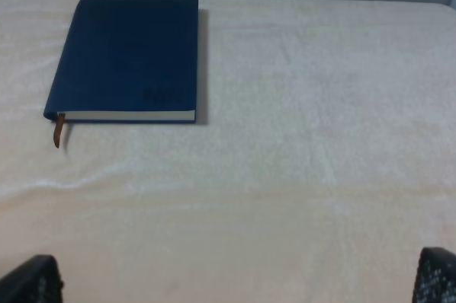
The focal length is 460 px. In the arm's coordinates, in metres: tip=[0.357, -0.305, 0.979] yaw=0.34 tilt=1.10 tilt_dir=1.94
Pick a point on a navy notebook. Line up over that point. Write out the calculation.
Navy notebook: at (127, 65)
Where the gripper would land: below the image
Offset right in the image ~ -0.118 m
Offset up in the image ~ 0.375 m
Image right, in the arm's axes = (cos(yaw), sin(yaw)) = (cos(0.34), sin(0.34)) = (0.943, 0.333)
Image up, in the arm's axes = (-sin(yaw), cos(yaw)) = (-0.333, 0.943)
Move = offset right * image right + offset up * image up = -0.118 * (0.943, 0.333) + 0.375 * (-0.333, 0.943) = (-0.236, 0.314) m
New position = tip + move = (0.357, -0.305) + (-0.236, 0.314) = (0.121, 0.009) m
Distance to move = sqrt((-0.236)**2 + 0.314**2) = 0.393 m
Lined up to begin with (within 0.02 m)? 0.393 >= 0.02, so no
